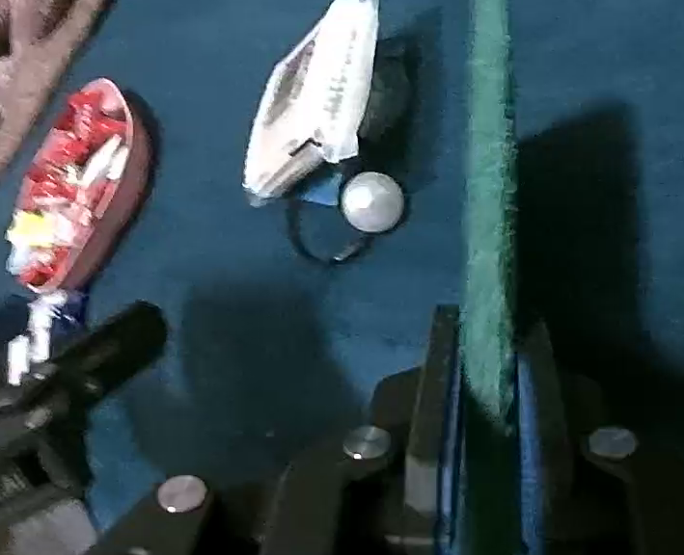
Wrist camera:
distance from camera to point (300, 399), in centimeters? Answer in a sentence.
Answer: Point (300, 399) lies at roughly 24.8 centimeters from the camera.
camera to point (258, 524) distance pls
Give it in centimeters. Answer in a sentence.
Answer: Along the camera's viewing axis, point (258, 524) is 7.5 centimeters out.
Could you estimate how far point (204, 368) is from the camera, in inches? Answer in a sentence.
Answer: The depth of point (204, 368) is 11.3 inches.
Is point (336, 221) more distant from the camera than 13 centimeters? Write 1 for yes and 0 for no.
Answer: 1
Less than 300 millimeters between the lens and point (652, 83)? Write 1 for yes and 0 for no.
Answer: 1
